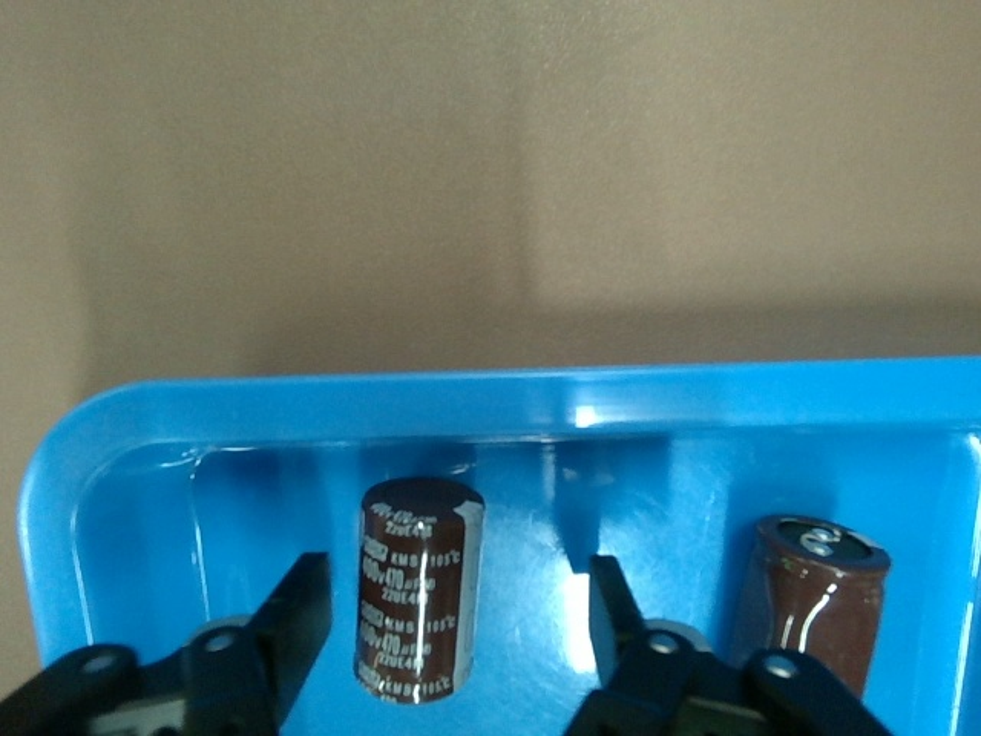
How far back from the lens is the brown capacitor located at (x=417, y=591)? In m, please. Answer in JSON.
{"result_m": 0.131}
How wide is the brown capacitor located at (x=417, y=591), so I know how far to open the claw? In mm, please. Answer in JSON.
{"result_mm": 27}
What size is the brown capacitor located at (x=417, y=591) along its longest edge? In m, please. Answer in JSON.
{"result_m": 0.052}
